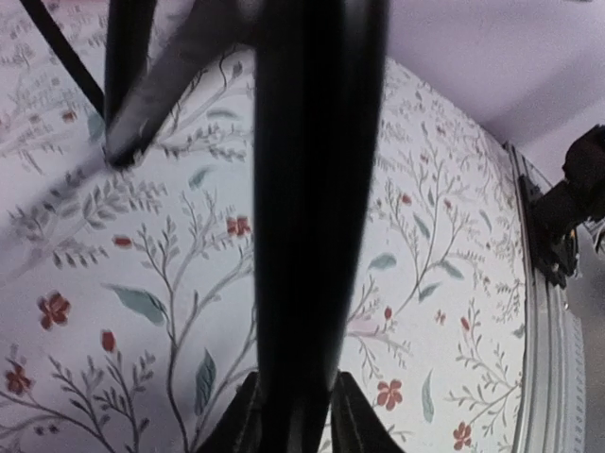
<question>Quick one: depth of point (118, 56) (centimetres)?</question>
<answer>9.9</answer>
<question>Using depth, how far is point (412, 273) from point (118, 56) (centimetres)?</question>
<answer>20.7</answer>
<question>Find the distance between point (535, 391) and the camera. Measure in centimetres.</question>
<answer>18.9</answer>
